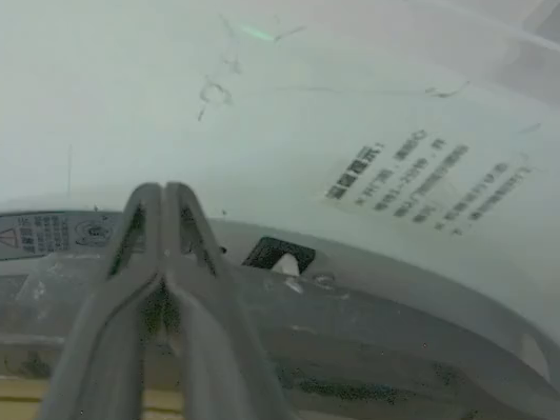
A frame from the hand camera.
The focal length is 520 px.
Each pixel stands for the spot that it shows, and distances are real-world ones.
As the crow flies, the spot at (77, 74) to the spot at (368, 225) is 0.097 m.
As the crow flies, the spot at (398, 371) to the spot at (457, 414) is 0.023 m.
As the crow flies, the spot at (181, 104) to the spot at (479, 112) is 0.074 m.
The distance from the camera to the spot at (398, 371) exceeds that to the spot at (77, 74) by 0.032 m.
